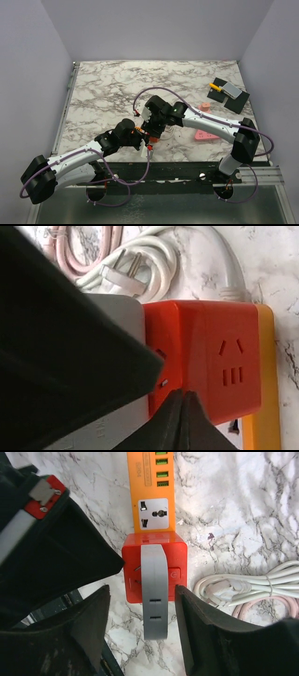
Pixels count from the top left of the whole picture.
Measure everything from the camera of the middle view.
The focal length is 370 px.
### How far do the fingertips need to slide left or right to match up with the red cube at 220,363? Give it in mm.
Right: 16 mm.

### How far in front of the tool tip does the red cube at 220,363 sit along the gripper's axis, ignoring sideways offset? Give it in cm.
2.2 cm.

